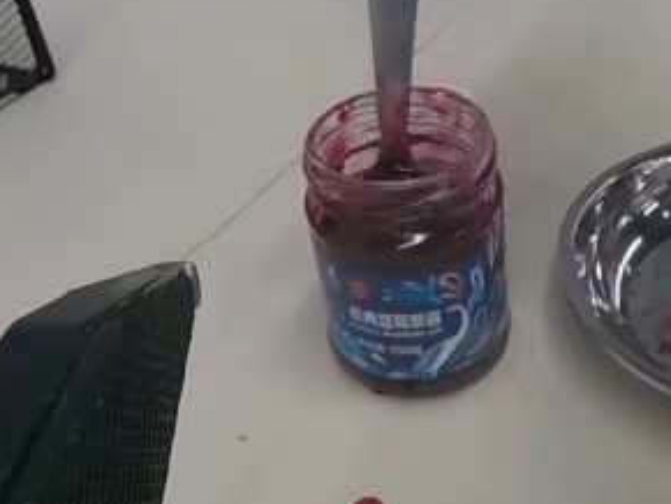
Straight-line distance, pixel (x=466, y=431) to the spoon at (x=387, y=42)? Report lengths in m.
0.11 metres
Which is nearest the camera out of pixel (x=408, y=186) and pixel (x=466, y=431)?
Pixel (x=408, y=186)
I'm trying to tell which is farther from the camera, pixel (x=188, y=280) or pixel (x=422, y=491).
Pixel (x=422, y=491)
